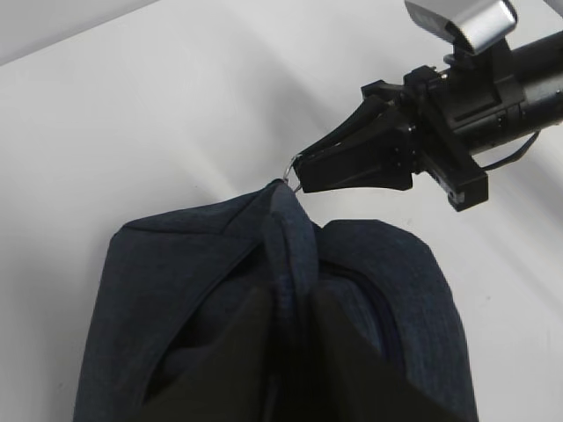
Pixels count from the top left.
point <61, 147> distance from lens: 39 cm
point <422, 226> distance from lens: 44 cm
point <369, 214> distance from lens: 43 cm
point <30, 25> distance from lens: 39 cm
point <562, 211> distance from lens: 48 cm
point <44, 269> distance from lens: 34 cm
